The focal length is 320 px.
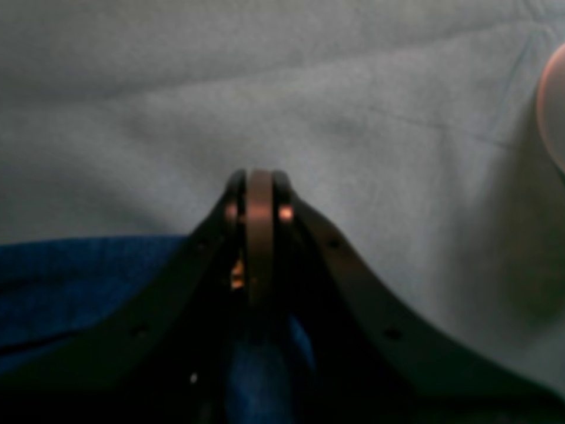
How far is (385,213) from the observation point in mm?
157

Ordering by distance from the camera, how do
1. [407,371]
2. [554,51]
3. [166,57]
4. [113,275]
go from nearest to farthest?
[407,371], [113,275], [166,57], [554,51]

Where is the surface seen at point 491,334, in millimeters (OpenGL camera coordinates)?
(103, -60, -164)

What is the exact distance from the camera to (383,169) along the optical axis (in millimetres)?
158

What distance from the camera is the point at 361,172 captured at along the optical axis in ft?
0.51

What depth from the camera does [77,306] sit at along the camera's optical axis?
0.368ft

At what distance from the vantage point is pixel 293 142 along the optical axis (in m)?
0.15

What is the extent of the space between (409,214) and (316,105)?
69mm

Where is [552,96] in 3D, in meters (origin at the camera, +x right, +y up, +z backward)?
(0.136, 0.058, -0.168)

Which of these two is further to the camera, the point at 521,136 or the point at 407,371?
the point at 521,136

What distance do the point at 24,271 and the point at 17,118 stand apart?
6.8cm

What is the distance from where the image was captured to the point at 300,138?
0.497 ft

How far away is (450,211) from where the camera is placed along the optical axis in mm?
163

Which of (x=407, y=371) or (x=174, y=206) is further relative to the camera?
(x=174, y=206)

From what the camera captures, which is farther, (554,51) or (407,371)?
(554,51)

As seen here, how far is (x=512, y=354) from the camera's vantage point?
166 mm

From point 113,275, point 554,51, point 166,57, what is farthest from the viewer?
point 554,51

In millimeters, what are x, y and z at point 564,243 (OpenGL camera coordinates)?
(147, -16, -174)

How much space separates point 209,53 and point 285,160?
0.06 metres

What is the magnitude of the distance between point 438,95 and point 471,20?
45mm

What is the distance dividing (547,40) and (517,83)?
0.03 metres

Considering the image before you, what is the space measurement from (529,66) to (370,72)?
9.0cm

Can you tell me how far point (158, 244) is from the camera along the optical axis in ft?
0.39
